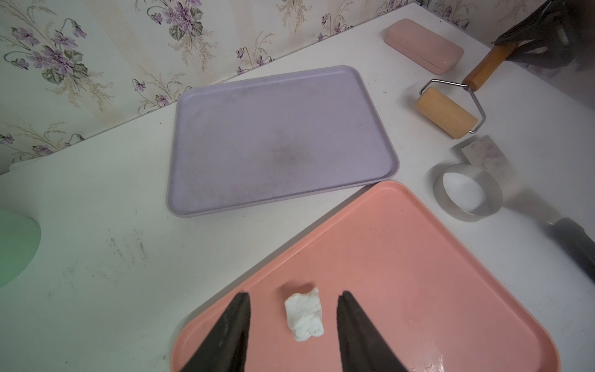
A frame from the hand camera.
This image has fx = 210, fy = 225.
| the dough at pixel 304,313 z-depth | 23.8 centimetres. |
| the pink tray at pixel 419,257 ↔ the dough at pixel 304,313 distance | 17.5 centimetres. |
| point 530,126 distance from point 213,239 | 58.7 centimetres. |
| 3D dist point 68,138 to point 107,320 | 34.2 centimetres. |
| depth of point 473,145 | 35.5 centimetres. |
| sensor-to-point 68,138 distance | 40.3 centimetres. |
